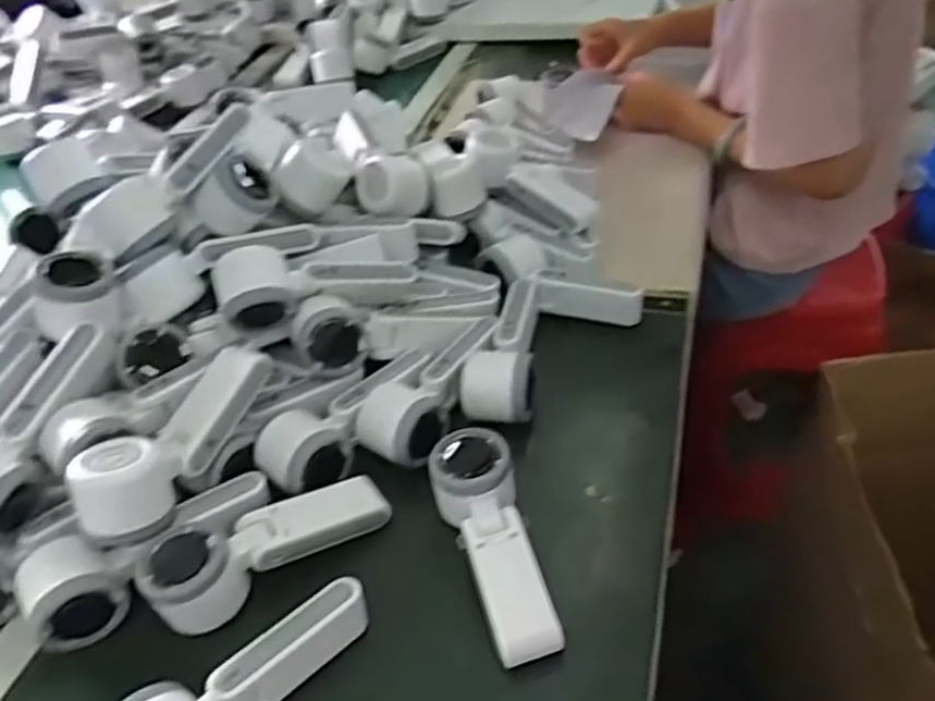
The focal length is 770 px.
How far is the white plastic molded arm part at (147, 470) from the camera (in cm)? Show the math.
Opposite edges: (73, 511), (271, 368)
Physical size: about 17.7 cm
Size in pixels = sqrt((271 - 73)^2 + (511 - 368)^2) = 244 px
Distance from the camera = focal length * physical size / size in pixels = 770 * 17.7 / 244 = 55.9 cm
